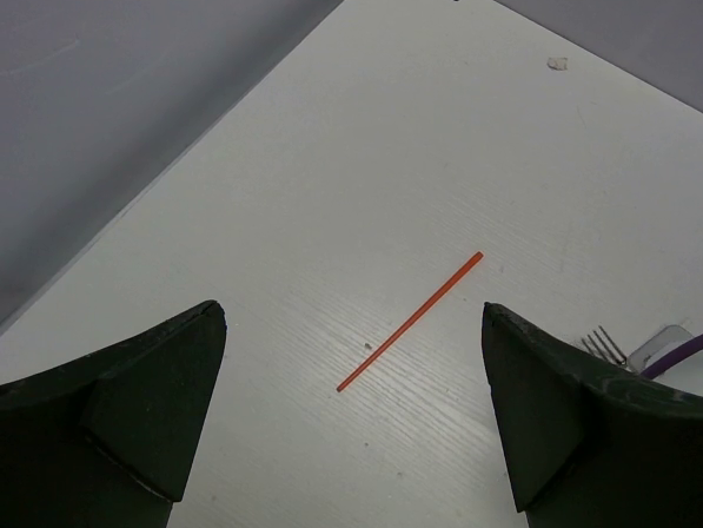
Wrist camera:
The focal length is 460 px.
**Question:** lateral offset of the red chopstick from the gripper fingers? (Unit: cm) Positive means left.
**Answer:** -11.0

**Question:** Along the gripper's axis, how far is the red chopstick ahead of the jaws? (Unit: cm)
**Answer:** 20.7

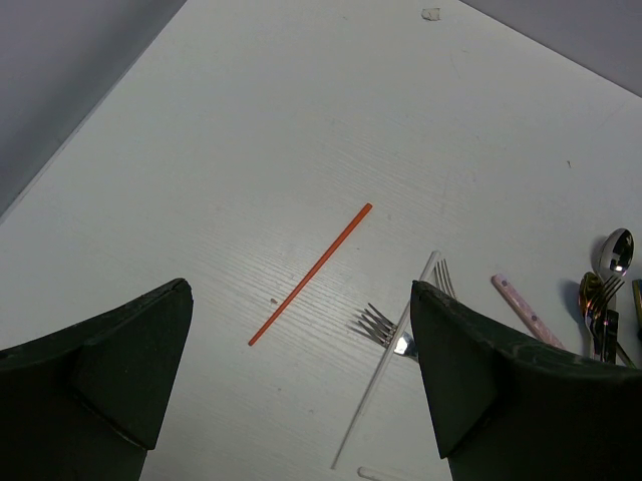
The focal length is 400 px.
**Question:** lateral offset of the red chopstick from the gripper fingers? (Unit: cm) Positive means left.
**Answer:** -5.8

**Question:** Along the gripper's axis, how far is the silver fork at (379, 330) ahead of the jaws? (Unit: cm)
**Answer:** 9.7

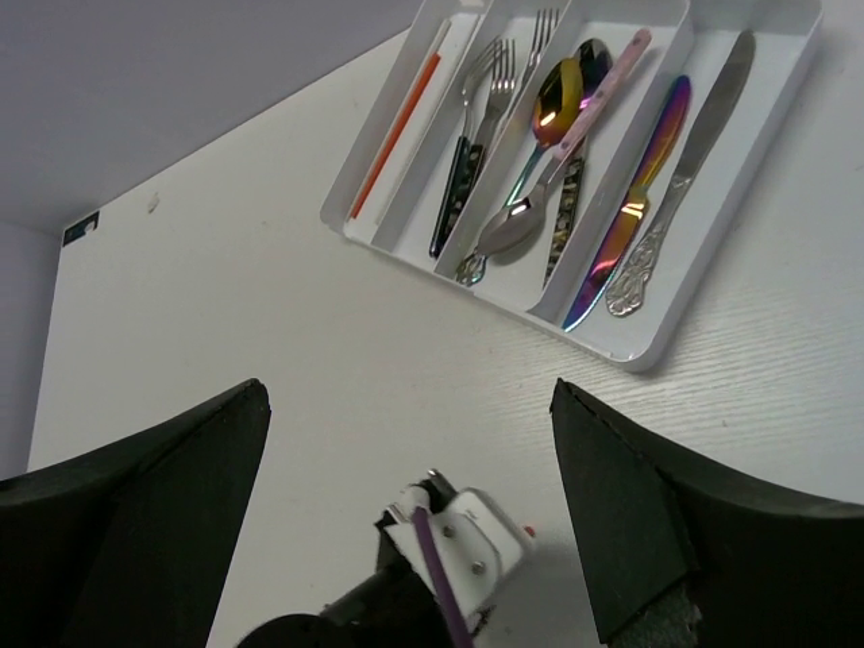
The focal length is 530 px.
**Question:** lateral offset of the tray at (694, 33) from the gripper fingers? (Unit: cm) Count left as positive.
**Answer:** -20.5

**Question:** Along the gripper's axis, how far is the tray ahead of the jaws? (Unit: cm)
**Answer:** 35.2

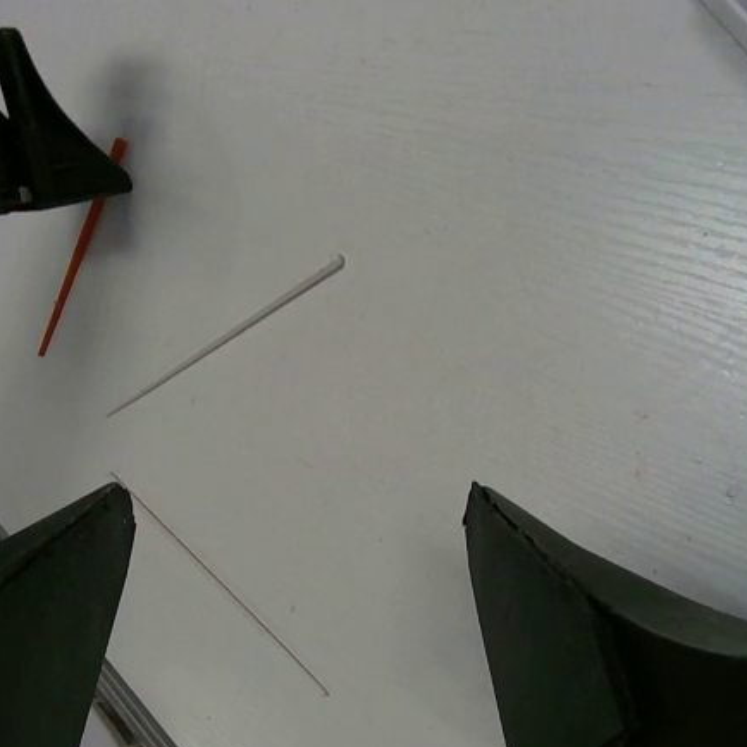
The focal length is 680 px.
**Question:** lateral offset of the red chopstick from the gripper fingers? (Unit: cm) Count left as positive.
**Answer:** 14.8

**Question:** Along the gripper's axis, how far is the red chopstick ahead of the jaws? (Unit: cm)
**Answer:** 37.7

